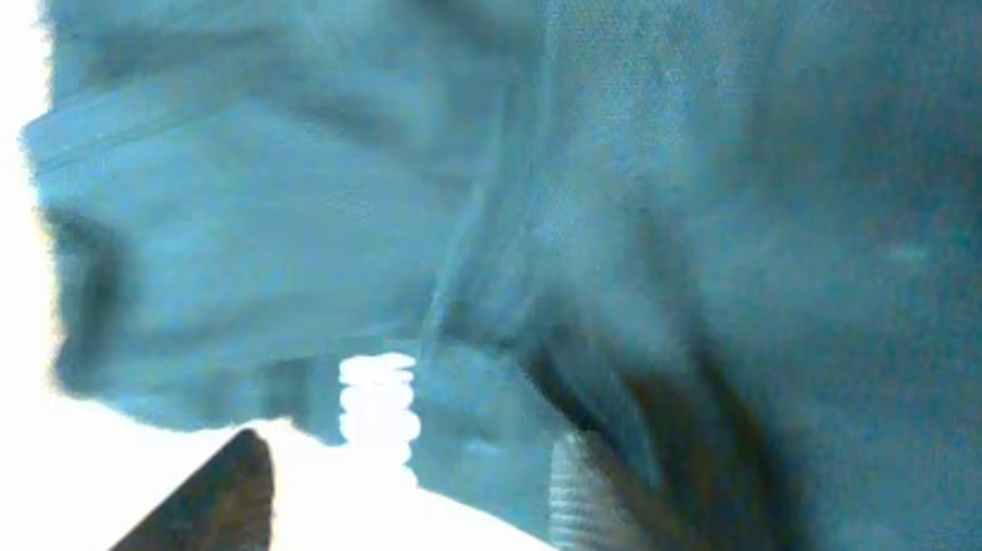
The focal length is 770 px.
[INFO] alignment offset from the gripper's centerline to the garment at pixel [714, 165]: right 6.7 cm and up 0.4 cm
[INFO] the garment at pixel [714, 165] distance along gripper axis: 8.8 cm
